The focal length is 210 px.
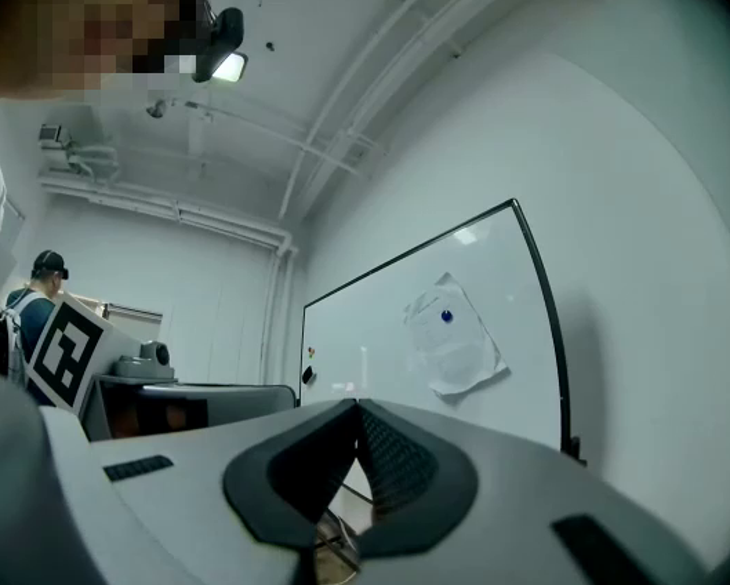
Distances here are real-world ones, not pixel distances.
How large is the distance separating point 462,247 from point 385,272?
0.302 m

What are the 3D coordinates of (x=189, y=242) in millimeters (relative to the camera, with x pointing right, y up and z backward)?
(-1984, 594, -1902)

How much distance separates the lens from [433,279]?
604 millimetres

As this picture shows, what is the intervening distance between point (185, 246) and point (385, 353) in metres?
2.504

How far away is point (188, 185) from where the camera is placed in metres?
1.893

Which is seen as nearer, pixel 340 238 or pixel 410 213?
pixel 410 213

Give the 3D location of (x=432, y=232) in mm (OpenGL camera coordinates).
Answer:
(373, 331, -1107)

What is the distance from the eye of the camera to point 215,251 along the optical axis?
207.2 centimetres

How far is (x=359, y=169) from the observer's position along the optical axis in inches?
80.84

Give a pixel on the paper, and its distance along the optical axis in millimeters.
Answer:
[454,337], 514 millimeters

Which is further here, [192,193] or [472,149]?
[192,193]

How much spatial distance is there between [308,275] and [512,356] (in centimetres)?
240.6

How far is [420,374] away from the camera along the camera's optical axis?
22.16 inches

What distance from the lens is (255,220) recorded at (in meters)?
2.160

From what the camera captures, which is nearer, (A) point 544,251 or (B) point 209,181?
(A) point 544,251

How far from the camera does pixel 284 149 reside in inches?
80.49

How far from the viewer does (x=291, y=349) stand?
7.100 ft

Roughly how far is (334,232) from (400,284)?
1681mm
